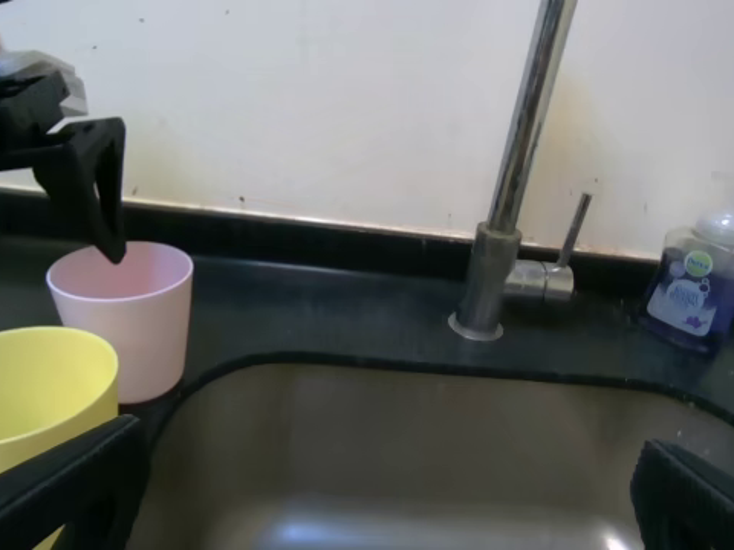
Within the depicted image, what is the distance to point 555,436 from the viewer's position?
400 millimetres

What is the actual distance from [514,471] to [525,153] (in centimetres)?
26.0

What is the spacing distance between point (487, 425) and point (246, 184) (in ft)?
0.99

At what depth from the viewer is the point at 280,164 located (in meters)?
0.47

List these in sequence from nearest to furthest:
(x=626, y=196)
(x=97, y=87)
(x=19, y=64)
(x=19, y=64), (x=97, y=87), (x=626, y=196)

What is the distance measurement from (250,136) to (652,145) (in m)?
0.37

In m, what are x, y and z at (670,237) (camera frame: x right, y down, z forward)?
(0.281, -0.035, 0.448)

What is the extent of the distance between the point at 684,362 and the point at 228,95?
455 mm

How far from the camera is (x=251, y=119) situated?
17.67 inches

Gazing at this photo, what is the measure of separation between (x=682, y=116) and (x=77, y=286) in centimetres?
50.4

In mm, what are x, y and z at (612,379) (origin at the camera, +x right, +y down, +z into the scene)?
(194, 83, 385)

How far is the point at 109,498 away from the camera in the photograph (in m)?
0.09

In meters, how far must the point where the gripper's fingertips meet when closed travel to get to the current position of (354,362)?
0.28

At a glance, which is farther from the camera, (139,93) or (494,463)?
(139,93)

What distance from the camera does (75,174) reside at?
0.24 m

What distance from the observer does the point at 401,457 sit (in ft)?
1.33

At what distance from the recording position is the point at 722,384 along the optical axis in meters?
0.39

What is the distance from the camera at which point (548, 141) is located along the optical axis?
17.83 inches

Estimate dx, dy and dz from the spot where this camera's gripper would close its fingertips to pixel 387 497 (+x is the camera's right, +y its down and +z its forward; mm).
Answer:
(13, 150, 317)

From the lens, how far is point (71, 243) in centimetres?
48.6

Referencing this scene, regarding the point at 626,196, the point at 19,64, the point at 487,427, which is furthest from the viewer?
the point at 626,196

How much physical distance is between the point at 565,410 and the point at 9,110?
398mm

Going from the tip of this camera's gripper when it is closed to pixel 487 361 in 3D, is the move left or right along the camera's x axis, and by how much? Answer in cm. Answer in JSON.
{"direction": "right", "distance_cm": 8.8}

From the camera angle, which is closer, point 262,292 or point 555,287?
point 555,287

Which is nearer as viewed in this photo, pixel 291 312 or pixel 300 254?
pixel 291 312

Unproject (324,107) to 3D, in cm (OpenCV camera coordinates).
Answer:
(-3.6, -14.7, 44.3)

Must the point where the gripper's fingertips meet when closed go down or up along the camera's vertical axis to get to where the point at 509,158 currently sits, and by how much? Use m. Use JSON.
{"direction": "up", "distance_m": 0.121}
